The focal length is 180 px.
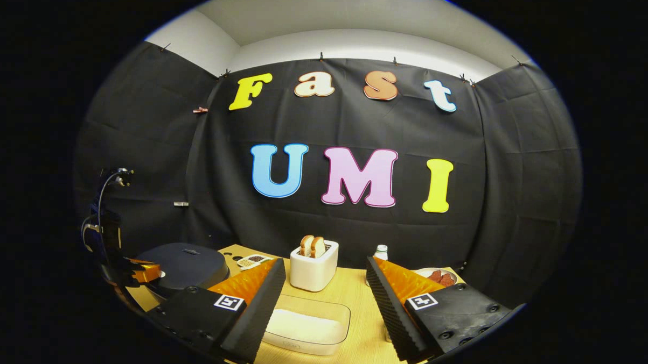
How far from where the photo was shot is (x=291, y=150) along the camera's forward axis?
0.859m

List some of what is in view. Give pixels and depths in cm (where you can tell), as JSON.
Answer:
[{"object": "white toaster", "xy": [314, 264], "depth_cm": 48.0}, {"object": "cooker", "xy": [188, 264]}, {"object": "rice box", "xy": [306, 323]}]

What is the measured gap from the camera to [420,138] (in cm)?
75.7

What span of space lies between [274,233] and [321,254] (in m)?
0.383

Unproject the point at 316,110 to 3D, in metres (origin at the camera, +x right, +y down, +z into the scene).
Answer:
(-0.039, -0.438, 0.859)

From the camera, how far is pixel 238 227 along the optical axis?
84.2 centimetres

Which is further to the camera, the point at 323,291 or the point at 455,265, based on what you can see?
the point at 455,265

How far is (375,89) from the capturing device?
2.701ft

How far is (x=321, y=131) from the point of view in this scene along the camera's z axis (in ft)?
2.768

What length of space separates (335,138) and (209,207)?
0.848m

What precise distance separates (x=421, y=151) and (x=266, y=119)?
85.9 cm

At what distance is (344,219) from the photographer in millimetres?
786

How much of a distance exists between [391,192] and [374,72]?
2.725 feet

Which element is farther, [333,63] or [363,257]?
[333,63]

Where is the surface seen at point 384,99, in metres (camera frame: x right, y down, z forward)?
(0.335, -0.520, 0.811)

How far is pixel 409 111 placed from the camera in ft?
2.556

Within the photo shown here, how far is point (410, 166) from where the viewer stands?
0.754 metres

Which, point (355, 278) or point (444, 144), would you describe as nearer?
point (355, 278)
